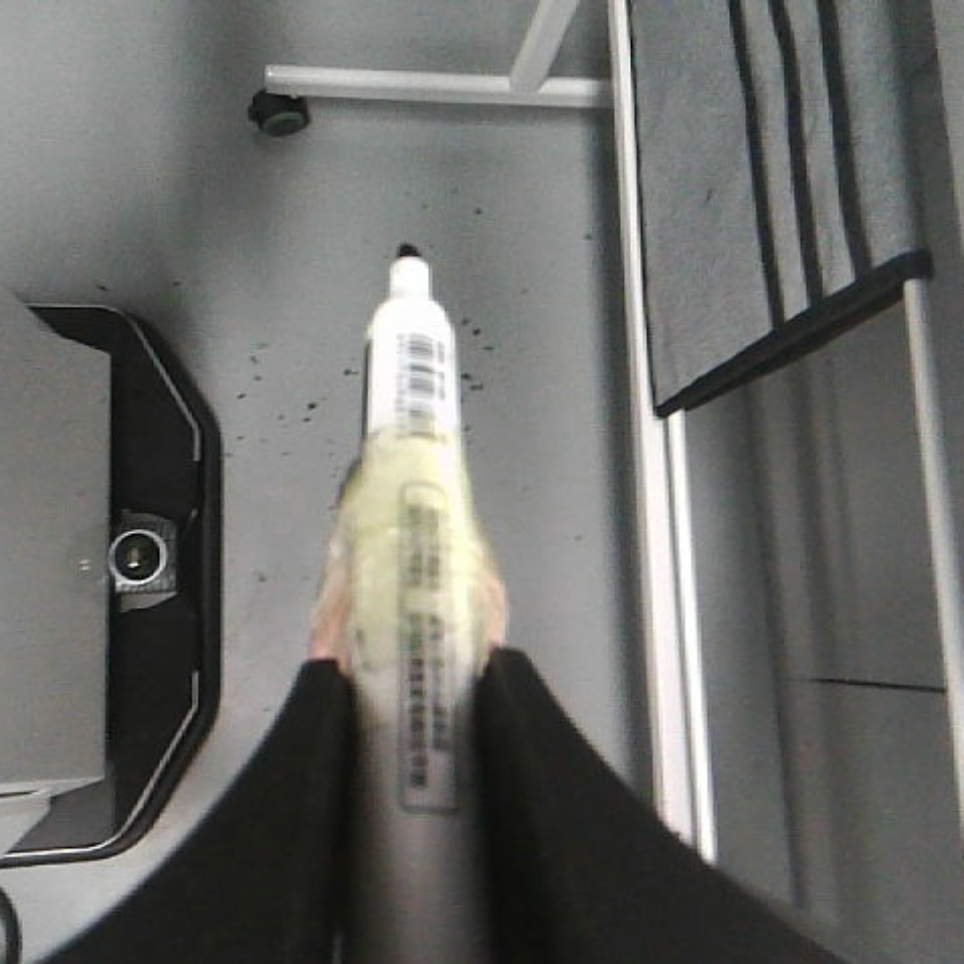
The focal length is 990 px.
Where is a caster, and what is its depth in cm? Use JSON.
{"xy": [279, 116], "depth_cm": 111.4}
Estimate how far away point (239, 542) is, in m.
1.046
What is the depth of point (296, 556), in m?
1.050
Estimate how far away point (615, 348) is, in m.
1.133
